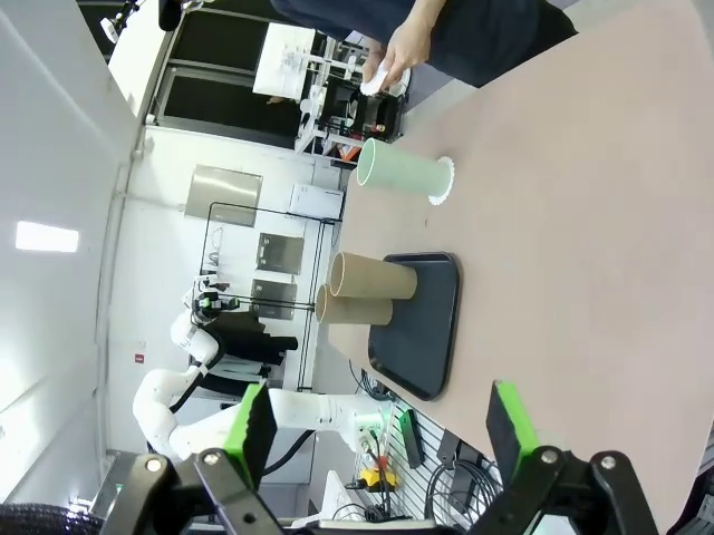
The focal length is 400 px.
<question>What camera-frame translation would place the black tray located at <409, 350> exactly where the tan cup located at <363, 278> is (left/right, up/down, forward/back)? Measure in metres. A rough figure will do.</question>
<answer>left 0.09m; up 0.14m; back 0.04m</answer>
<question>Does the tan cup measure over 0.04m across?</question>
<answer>yes</answer>
